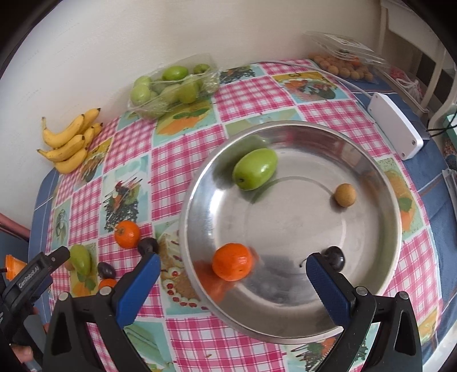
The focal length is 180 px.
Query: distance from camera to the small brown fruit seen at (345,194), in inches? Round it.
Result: ~6in
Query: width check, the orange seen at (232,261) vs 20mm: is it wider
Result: yes
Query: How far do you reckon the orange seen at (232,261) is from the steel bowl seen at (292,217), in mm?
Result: ~82mm
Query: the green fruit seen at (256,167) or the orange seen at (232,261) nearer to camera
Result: the orange
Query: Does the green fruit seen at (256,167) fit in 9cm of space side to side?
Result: yes
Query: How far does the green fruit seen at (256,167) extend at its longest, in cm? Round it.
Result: ~6cm
